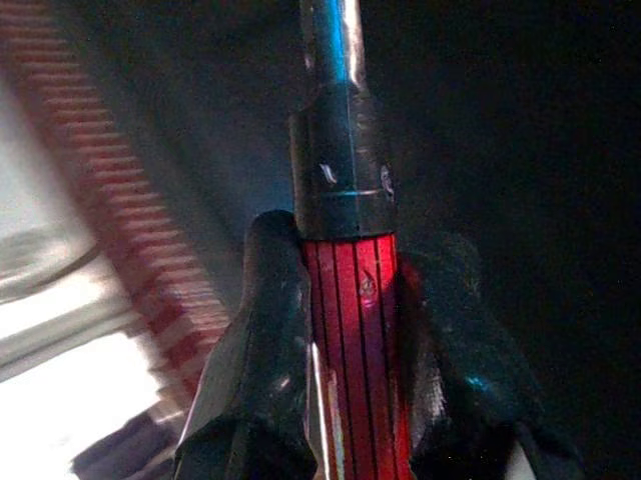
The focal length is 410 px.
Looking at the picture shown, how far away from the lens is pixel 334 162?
77 millimetres

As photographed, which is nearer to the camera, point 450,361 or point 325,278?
point 450,361

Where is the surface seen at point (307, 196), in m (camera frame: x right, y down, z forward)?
(-0.003, -0.008, 0.081)

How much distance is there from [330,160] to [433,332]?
3.6 centimetres

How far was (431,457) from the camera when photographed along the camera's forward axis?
2.57 inches

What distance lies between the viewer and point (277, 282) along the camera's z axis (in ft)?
0.246

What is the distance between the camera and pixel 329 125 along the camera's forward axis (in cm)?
7.7

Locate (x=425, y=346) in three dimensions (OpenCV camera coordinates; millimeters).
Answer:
(17, 18, 67)

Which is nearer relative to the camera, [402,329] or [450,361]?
[450,361]

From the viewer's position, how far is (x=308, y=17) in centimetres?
8.2

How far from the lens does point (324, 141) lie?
7.7 cm

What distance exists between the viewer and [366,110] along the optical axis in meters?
0.078

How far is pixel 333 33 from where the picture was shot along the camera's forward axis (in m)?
0.077

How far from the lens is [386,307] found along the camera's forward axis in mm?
81

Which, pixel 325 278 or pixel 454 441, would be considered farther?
pixel 325 278

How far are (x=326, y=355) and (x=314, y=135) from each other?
4.4 cm

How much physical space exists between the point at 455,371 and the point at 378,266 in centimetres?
2.7

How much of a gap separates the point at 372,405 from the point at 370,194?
4.3 centimetres

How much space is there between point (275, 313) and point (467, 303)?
3.2 cm

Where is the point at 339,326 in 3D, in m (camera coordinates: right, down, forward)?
(0.003, 0.018, 0.081)
